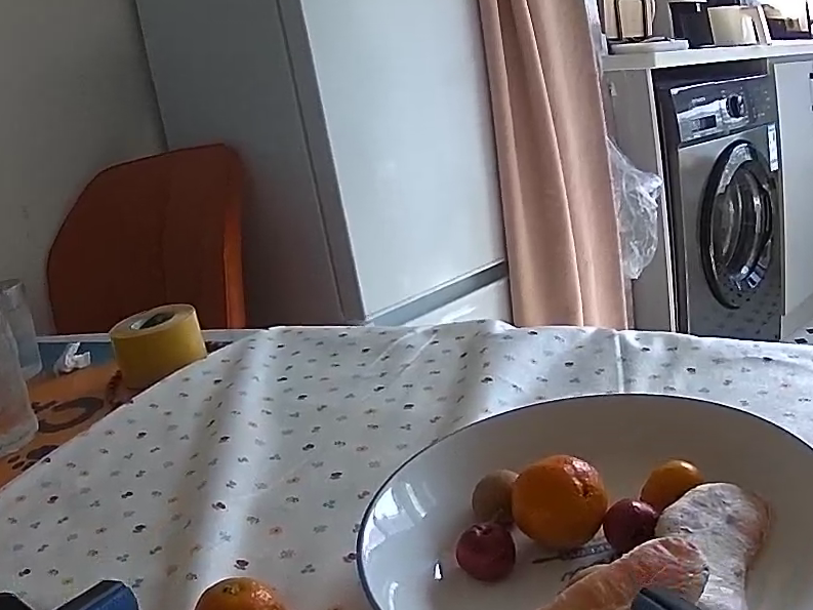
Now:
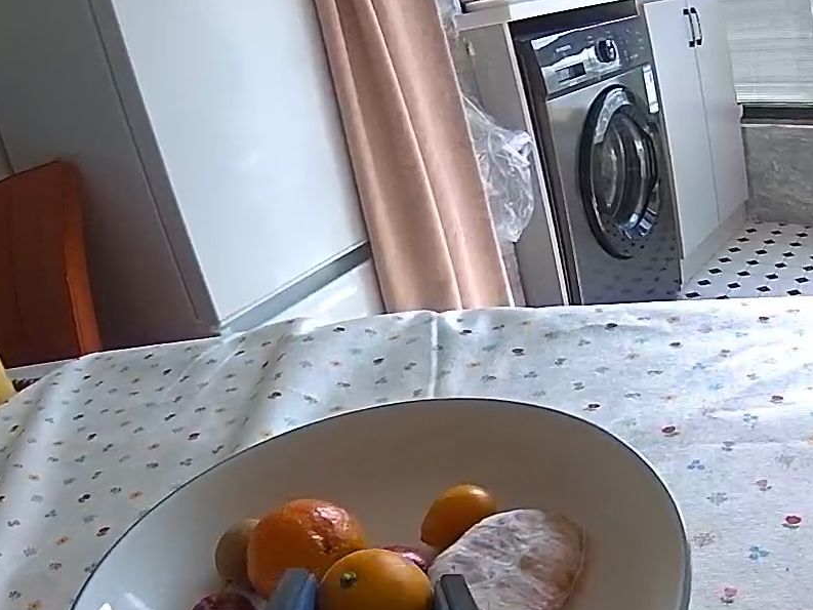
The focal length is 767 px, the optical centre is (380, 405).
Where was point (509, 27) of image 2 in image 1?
[651, 73]
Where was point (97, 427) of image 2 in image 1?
[306, 389]
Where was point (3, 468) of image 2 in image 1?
[217, 414]
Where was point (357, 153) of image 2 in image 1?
[506, 176]
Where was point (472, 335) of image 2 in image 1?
[650, 352]
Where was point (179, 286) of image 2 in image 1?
[330, 279]
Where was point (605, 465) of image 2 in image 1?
[787, 456]
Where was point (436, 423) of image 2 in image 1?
[651, 413]
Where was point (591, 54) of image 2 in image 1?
[722, 107]
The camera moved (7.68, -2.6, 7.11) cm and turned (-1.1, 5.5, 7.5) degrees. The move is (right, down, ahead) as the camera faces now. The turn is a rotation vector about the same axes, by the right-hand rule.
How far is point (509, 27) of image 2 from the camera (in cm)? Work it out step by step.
Match in image 1: (651, 73)
Lens distortion: too large to triangulate
Estimated depth: about 142.3 cm
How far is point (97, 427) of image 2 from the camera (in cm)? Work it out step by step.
Match in image 1: (306, 389)
Lens distortion: too large to triangulate
Estimated depth: about 48.2 cm
